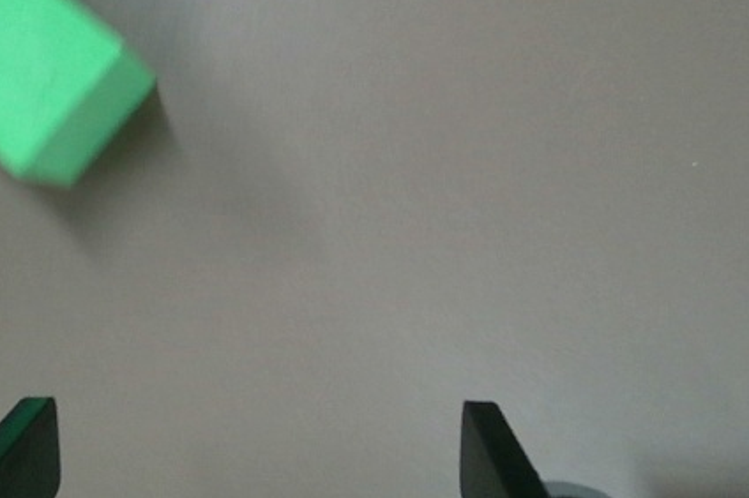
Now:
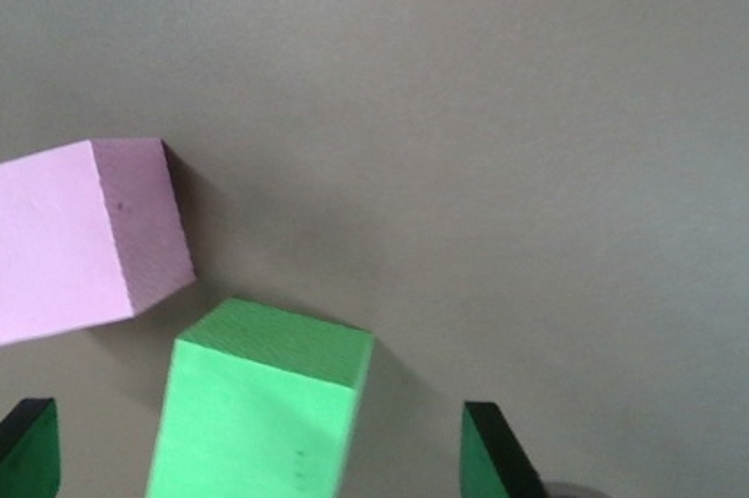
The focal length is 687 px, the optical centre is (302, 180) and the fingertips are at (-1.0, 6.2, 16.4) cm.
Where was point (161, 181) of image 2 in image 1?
out of view
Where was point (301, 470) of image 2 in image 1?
[45, 94]
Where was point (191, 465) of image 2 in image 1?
out of view
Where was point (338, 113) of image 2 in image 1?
out of view
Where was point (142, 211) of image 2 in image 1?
out of view
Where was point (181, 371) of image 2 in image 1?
out of view
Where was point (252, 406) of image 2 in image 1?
[35, 30]
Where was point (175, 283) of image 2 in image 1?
out of view
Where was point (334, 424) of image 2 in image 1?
[90, 70]
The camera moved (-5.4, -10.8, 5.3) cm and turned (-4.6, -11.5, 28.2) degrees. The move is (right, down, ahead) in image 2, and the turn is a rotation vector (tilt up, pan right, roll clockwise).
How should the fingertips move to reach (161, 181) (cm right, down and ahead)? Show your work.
Match in image 1: out of view, so can't triangulate
Depth by eye ≈ 27.1 cm
Right of the camera = (x - centre x) * depth / focal length = (161 - 302) * 27.1 / 687 = -5.6 cm
Down from the camera = (y - centre y) * depth / focal length = (181 - 180) * 27.1 / 687 = 0.0 cm
From the fingertips = (right, down, depth) - fingertips = (-5.6, 0.0, 27.1) - (-1.0, 6.2, 16.4) = (-4.6, -6.2, 10.7) cm
If I closed now, would that point be between the fingertips? no
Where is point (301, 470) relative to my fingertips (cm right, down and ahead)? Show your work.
Match in image 1: (45, 94)
Lens distortion: small
Without the rotation = (45, 94) rotated by (4.6, 11.5, -28.2) degrees = (165, 139)
Parallax in y = 139 - 470 = -331 px
Pixels from centre = 139 - 180 = -41 px
Depth = (focal length * move down - pixels from centre * move ahead) / parallax = (687 * (-10.8) - (-41) * 5.3) / (-331) = (-7419.6 - (-217.3)) / (-331) = -7202.3 / (-331) = 21.8 cm
Right of the camera = (x - centre x) * depth / focal length = (301 - 302) * 21.8 / 687 = 0.0 cm
Down from the camera = (y - centre y) * depth / focal length = (470 - 180) * 21.8 / 687 = 9.2 cm
From the fingertips = (right, down, depth) - fingertips = (0.0, 9.2, 21.8) - (-1.0, 6.2, 16.4) = (1.0, 3.0, 5.4) cm
If I closed now, would that point be between the fingertips? no
